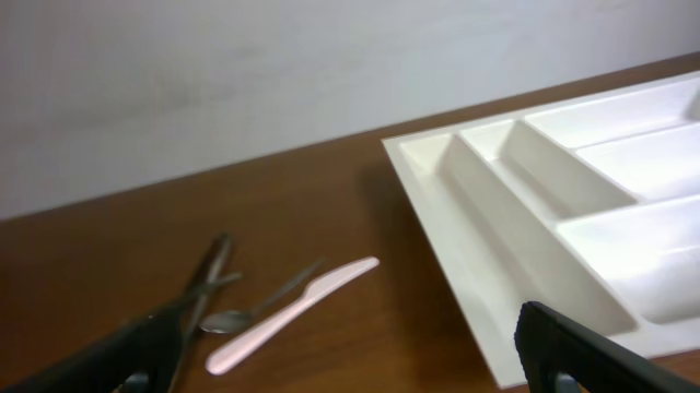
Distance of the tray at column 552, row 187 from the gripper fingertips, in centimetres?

36.9 centimetres

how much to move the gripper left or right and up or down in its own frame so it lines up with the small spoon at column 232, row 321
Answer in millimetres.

left 106 millimetres; down 168 millimetres

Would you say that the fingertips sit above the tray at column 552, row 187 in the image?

no

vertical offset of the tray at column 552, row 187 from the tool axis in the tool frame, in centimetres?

down 8.8 centimetres

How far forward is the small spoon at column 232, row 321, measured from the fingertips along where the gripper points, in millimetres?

166 millimetres

